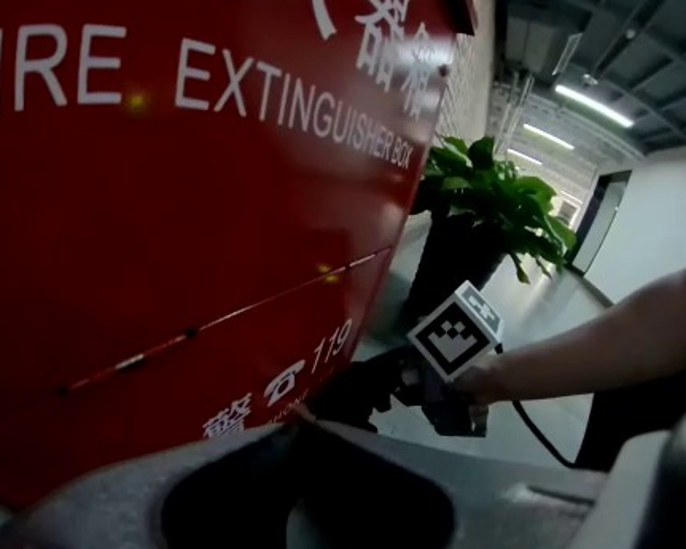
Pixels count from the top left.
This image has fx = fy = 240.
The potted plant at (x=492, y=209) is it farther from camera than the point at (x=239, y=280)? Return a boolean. True
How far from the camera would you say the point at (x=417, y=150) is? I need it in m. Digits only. 0.198
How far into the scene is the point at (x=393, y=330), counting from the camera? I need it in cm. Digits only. 75.5
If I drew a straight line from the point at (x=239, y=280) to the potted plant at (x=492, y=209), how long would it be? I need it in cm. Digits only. 62.8
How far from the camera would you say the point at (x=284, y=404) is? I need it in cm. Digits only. 20.4
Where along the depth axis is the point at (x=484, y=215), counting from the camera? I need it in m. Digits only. 0.550
